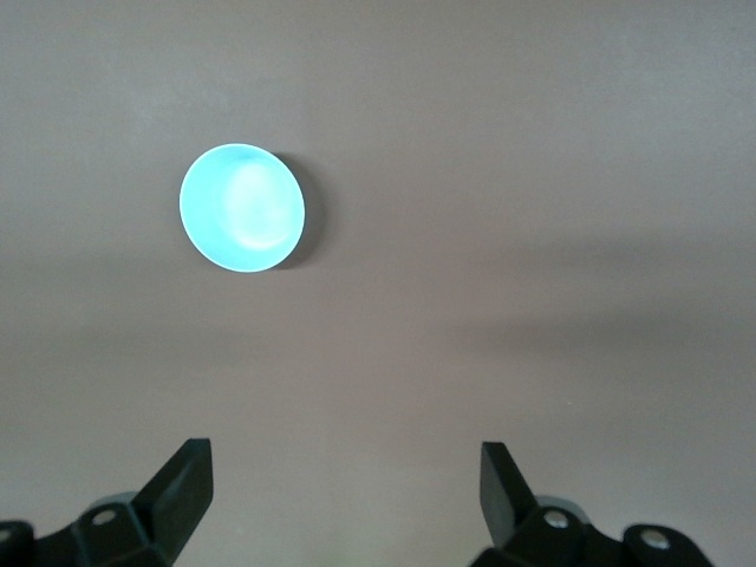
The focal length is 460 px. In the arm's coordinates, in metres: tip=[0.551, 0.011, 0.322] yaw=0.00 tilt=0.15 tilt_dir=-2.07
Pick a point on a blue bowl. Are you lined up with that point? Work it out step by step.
Blue bowl: pixel (240, 201)
Spot straight below the gripper: (389, 266)
Gap right in the picture: about -0.150 m
Gap up in the picture: about 0.068 m
Picture right, in the arm's axes = (cos(yaw), sin(yaw)) = (cos(0.00), sin(0.00)) = (1.000, 0.000)
Picture up, in the arm's axes = (-sin(yaw), cos(yaw)) = (0.000, 1.000)
Move = gap right * picture right + gap up * picture up = -0.150 * (1.000, 0.000) + 0.068 * (0.000, 1.000) = (-0.150, 0.068) m
Goal = tip + move = (0.551, 0.011) + (-0.150, 0.068) = (0.401, 0.079) m
Distance to move = sqrt((-0.150)^2 + 0.068^2) = 0.165 m
Lined up (within 0.02 m)? 0.165 >= 0.02, so no
